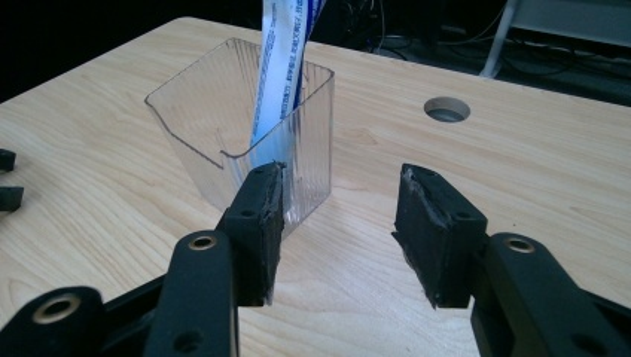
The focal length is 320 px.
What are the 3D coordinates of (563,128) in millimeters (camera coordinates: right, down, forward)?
(252, -50, 326)

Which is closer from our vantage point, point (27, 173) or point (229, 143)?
point (229, 143)

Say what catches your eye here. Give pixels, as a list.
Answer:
- clear container [246,127]

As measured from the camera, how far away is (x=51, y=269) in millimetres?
262

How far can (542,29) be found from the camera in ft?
4.27

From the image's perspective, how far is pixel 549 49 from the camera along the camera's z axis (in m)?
1.63

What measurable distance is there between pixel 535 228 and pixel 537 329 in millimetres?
246

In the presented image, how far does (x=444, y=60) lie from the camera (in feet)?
5.44

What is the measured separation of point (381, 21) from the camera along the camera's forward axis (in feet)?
5.86

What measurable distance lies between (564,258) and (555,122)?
16.7 cm

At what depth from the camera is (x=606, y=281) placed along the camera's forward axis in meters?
0.22

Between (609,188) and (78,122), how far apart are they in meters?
0.57

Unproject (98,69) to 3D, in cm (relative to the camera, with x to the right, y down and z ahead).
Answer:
(-34.2, -17.3, 50.9)

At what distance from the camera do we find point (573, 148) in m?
0.31

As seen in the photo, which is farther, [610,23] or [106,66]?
[610,23]

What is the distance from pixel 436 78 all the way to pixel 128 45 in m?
0.52

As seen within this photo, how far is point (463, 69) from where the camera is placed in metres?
1.58

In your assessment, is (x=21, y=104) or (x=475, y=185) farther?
(x=21, y=104)
